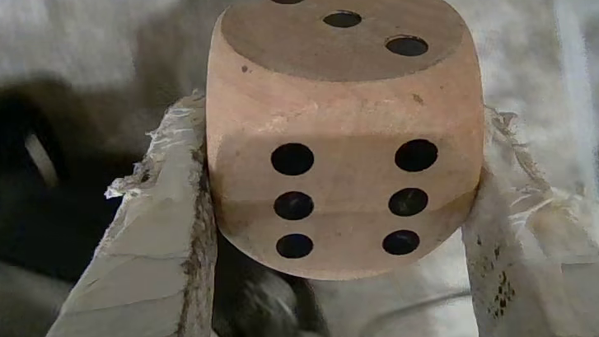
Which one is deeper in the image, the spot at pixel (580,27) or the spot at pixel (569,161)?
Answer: The spot at pixel (569,161)
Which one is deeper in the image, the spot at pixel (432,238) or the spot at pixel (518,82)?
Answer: The spot at pixel (518,82)
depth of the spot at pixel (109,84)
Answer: 50.5 cm
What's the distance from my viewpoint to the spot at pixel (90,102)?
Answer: 51.9 cm
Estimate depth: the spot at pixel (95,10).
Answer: 46.0 cm
